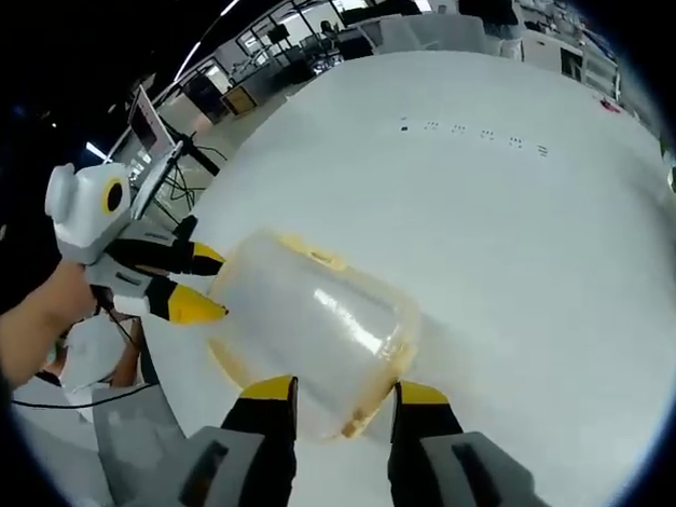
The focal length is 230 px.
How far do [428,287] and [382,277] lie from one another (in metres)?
0.045

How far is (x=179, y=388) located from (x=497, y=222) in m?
0.499

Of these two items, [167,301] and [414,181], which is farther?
[414,181]

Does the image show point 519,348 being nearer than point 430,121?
Yes

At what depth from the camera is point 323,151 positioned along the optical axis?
36.0 cm

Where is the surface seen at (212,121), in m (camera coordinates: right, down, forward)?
(-3.056, -3.324, 4.298)

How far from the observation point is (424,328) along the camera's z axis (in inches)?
6.81

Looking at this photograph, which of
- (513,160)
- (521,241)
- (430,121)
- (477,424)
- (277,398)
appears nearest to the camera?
(277,398)

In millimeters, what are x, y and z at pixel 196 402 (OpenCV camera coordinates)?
(-210, 214, 231)

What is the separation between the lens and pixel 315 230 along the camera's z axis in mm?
277

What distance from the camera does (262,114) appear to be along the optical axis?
124.96 inches

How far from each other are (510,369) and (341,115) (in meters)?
0.490

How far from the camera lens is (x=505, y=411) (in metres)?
0.108

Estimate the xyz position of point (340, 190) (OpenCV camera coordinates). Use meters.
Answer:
(0.003, -0.084, 0.294)

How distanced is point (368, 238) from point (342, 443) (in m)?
0.205

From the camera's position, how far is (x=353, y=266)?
0.230 meters

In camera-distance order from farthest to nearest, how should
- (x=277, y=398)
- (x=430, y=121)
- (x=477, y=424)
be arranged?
1. (x=430, y=121)
2. (x=477, y=424)
3. (x=277, y=398)

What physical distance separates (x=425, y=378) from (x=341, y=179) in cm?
26.0

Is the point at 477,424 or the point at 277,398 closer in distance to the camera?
the point at 277,398

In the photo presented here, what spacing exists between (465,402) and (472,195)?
0.661 ft

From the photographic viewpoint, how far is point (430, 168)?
250 mm

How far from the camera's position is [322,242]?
0.865 ft

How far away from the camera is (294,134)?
44.9cm
